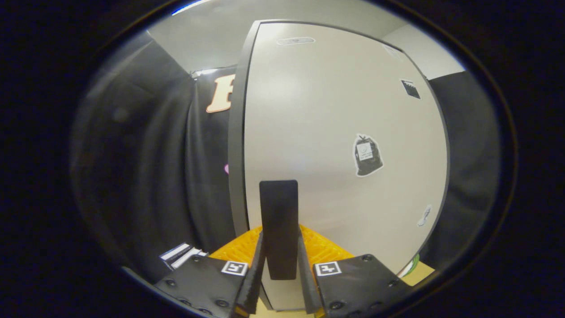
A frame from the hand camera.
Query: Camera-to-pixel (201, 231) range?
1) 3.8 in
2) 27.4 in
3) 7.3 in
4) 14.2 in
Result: 2)
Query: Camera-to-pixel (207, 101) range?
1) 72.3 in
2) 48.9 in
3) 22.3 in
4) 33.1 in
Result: 4)
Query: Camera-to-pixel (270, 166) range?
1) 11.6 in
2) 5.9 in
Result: 2)
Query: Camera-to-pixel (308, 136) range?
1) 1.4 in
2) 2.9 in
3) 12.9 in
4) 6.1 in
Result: 4)
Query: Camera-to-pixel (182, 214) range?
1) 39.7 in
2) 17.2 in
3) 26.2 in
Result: 3)
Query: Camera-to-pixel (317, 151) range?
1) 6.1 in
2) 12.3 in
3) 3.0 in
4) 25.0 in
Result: 1)
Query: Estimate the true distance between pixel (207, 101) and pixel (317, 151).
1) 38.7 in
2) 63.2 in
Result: 1)
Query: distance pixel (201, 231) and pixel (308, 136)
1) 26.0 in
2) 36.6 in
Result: 2)
